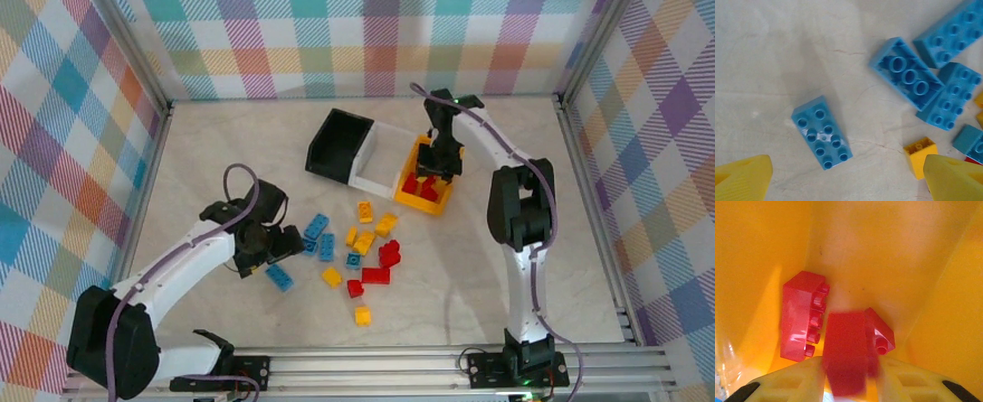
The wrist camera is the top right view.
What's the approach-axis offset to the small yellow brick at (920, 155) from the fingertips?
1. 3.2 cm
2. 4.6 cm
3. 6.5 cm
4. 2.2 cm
3
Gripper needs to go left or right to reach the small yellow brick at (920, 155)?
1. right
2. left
1
